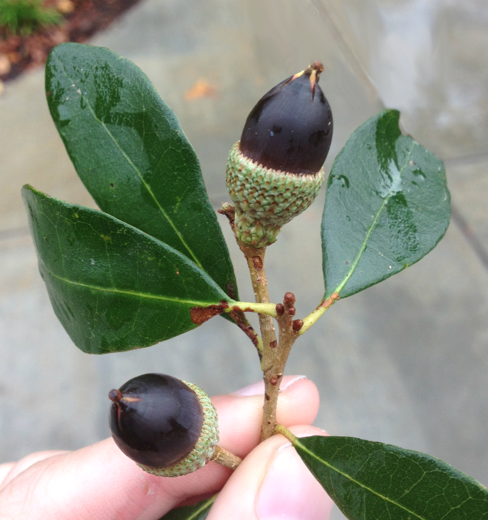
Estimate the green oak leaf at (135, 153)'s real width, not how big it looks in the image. 21mm
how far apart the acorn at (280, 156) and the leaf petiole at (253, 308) 25mm
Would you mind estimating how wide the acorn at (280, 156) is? 15mm
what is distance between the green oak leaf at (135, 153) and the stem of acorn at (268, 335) 41mm
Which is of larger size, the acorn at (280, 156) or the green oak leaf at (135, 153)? The green oak leaf
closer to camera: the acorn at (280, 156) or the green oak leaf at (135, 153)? The acorn
